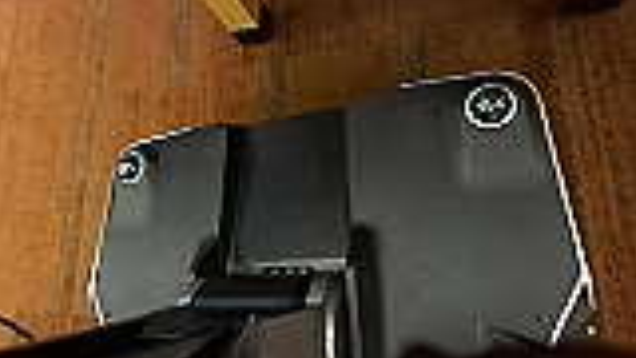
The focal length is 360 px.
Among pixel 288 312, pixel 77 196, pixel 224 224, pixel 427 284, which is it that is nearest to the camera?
pixel 288 312

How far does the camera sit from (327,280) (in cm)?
37.9

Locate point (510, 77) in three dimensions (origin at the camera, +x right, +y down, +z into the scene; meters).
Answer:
(0.224, -0.118, 0.418)

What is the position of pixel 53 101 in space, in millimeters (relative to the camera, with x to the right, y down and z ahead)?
(-823, -242, 1114)

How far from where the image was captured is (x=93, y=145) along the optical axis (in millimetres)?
1006

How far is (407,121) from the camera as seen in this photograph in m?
0.44

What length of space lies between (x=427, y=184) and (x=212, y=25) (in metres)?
0.78

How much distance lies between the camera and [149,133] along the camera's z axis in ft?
3.11

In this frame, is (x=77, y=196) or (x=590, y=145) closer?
(x=590, y=145)

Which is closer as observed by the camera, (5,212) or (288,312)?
(288,312)

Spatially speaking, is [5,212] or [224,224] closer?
[224,224]

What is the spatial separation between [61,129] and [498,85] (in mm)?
1178

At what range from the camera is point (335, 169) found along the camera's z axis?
48.5 centimetres

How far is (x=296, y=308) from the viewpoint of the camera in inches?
13.59

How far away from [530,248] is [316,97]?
54.9 centimetres

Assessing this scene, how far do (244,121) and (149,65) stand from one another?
0.37 meters

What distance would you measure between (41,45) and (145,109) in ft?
1.88

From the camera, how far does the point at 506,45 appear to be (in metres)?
0.69

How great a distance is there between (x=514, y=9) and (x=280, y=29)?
0.51 meters

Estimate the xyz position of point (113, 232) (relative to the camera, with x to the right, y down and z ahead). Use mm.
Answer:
(-324, 85, 567)

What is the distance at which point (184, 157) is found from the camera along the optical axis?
0.56 m

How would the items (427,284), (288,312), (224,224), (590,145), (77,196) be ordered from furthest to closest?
(77,196)
(590,145)
(224,224)
(427,284)
(288,312)

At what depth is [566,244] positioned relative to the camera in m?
0.36
